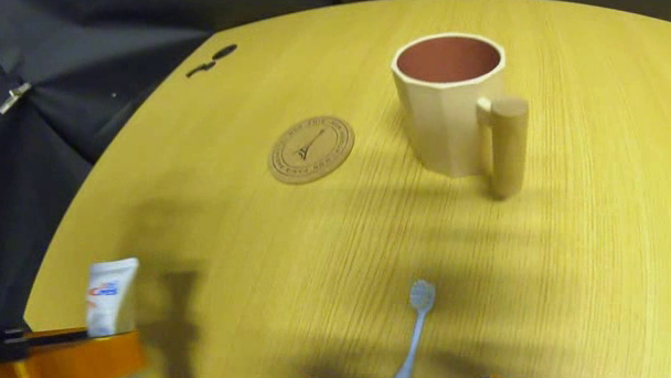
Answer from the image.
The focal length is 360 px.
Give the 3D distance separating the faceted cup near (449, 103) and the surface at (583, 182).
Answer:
0.126 metres.
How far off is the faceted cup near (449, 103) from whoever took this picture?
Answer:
0.207 metres.
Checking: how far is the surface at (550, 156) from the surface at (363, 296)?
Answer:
0.191 metres.
